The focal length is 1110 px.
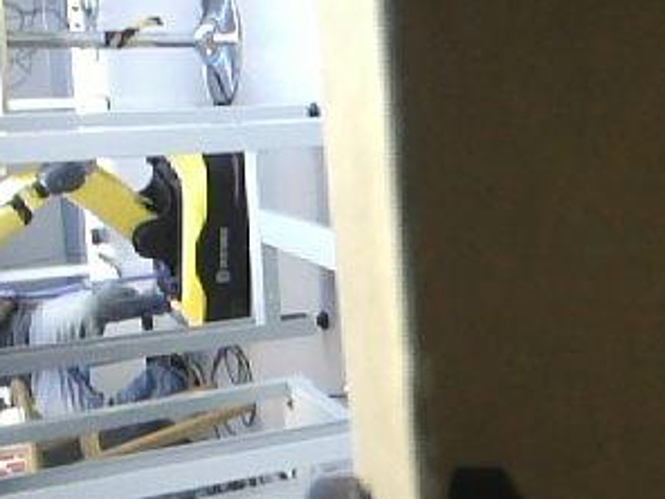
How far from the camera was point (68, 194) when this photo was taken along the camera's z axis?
3.655 meters

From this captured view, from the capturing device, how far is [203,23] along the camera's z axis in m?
3.998

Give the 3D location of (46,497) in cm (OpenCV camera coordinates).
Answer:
(-48.2, 42.1, 191.5)

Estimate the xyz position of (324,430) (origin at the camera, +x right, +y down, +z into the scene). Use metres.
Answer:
(-0.015, 0.362, 2.220)

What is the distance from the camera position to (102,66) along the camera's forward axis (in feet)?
16.660

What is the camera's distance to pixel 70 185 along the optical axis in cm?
360.3

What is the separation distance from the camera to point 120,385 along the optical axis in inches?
151.44

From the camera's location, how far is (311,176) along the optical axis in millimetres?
3083

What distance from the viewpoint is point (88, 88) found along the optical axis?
202.16 inches

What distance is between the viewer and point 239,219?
3513 millimetres

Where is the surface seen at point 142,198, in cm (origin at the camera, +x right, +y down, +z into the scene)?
(-64.1, -17.1, 382.1)

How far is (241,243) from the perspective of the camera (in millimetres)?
3518
